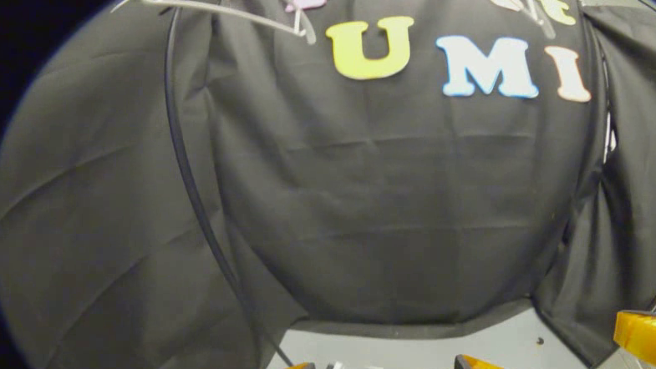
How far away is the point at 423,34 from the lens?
0.75 meters

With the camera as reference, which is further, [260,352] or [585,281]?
[260,352]

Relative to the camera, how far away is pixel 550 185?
685mm

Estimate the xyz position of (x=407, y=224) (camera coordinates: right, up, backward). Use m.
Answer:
(0.266, -0.153, -0.860)

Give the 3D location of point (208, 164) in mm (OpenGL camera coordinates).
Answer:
(-480, 109, -996)

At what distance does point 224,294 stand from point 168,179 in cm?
54.2

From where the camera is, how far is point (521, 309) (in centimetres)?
83.2

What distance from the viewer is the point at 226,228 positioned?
1.04 metres

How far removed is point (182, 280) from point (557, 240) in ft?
4.79

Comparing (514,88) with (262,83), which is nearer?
(514,88)

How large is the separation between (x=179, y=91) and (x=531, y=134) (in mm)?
1278

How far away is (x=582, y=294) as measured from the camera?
628 mm

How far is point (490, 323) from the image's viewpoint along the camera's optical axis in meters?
0.84

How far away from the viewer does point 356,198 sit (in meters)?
0.89

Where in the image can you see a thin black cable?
[189, 178]

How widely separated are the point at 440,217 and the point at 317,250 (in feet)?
1.56

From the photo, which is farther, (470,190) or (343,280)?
(343,280)

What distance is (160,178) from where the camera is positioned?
796 millimetres
